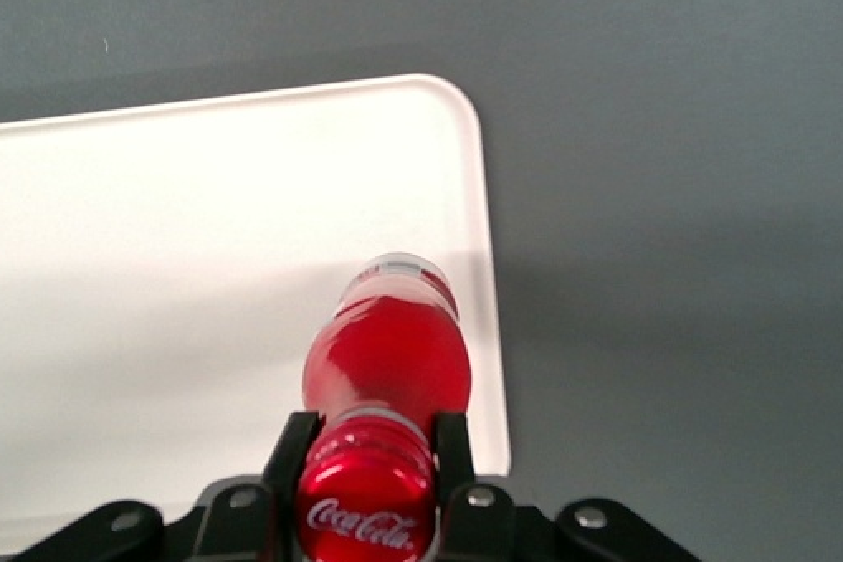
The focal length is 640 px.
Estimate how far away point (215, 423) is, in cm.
39.9
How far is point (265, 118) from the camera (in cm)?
36.5
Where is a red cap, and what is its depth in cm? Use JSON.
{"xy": [366, 485], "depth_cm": 11.7}
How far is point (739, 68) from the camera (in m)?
0.363
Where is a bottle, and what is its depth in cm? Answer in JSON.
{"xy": [389, 367], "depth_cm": 16.0}
